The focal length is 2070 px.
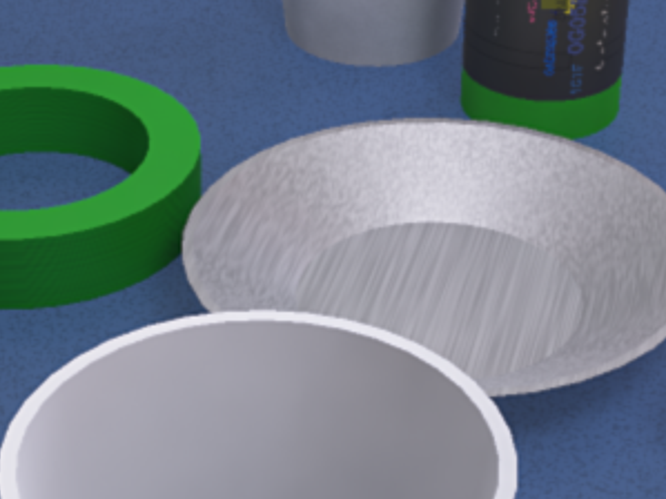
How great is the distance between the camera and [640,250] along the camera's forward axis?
1.957 feet

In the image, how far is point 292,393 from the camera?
398 mm

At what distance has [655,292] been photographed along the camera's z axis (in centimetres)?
57.5

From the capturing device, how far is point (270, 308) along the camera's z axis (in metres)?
0.579

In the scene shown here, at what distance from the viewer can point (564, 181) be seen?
62.6cm

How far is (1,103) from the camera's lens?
0.658m

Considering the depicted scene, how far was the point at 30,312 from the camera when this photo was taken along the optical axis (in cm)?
59.2

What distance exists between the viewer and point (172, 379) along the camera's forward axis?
39.3 cm
